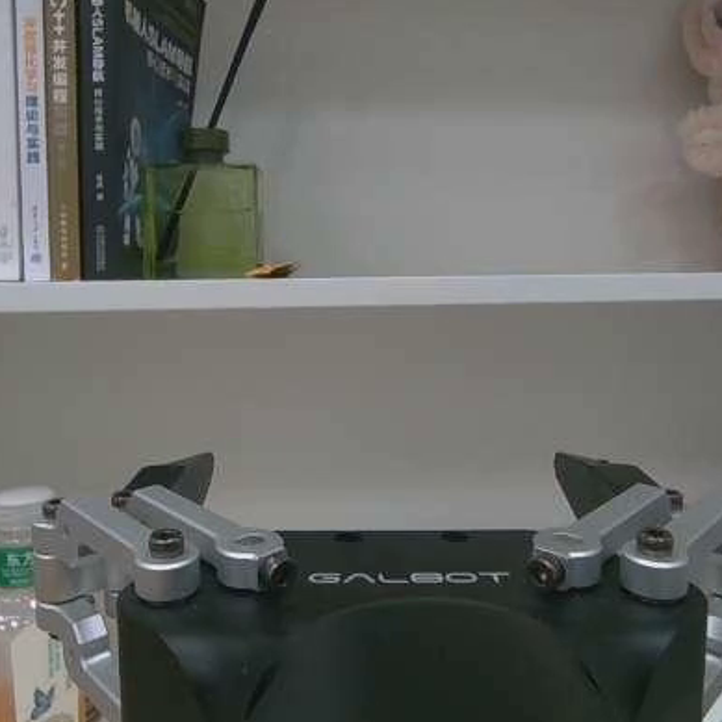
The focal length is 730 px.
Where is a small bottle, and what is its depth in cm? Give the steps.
Location: (203, 197)
Endpoints: (145, 203), (257, 203)
Size in pixels = 257 - 145 = 112 px
Physical size ≈ 8.5 cm
Depth = focal length · physical size / size in pixels = 730 · 8.5 / 112 = 55.4 cm
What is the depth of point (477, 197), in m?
0.713
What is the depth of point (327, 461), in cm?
70.8
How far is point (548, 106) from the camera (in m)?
0.717
